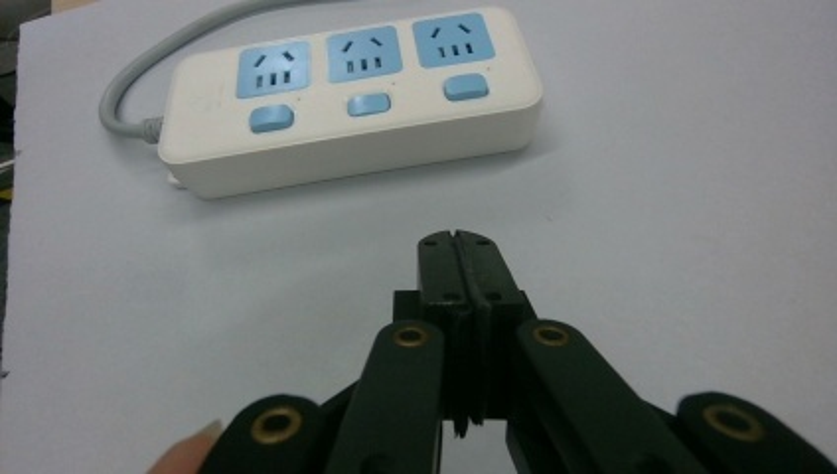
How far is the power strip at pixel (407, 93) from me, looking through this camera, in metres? The depth is 0.185 m.
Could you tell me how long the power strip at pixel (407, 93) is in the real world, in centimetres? It's about 16.5 cm long.
